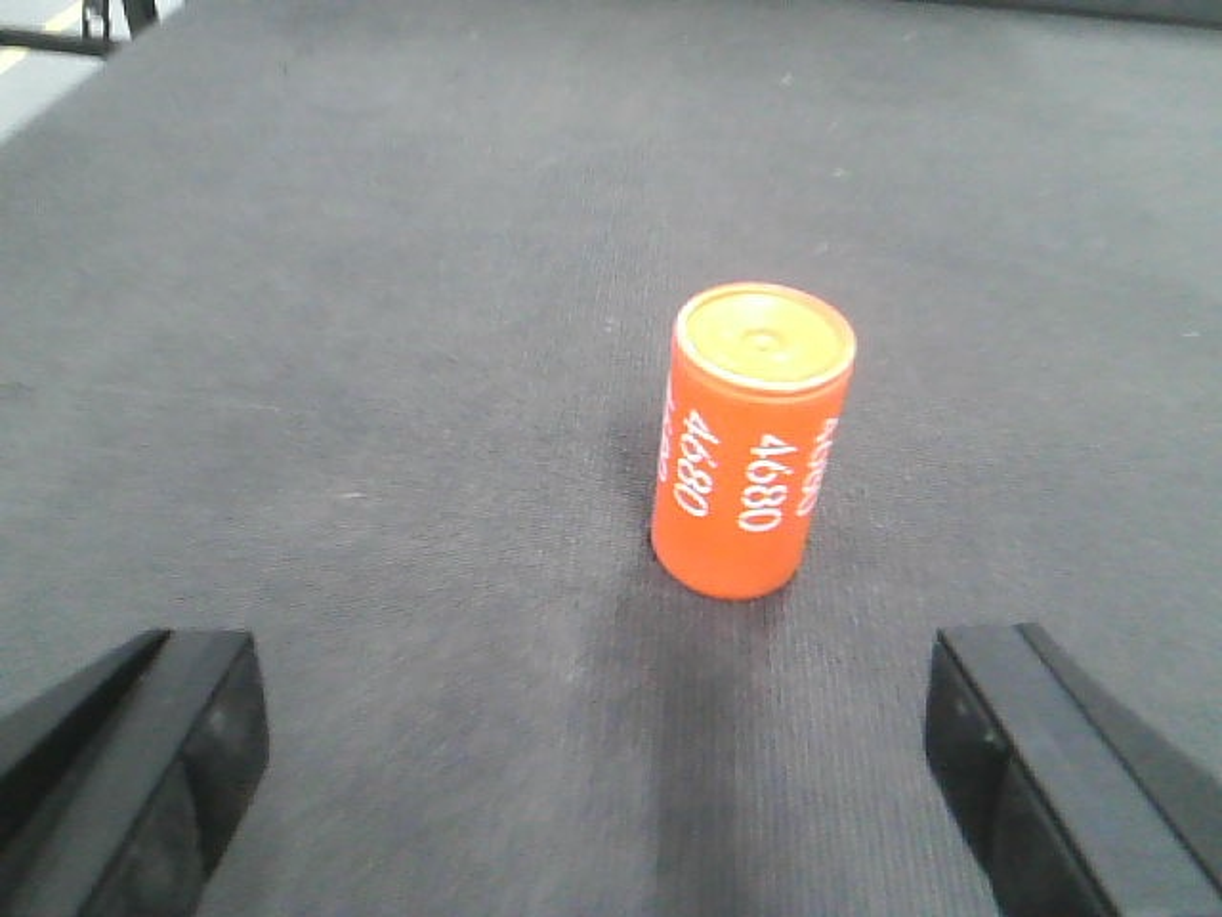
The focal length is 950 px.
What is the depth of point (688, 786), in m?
0.229
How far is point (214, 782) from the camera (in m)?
0.096
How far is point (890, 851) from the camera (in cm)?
22.1
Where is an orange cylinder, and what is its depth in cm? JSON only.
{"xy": [760, 352], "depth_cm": 21.9}
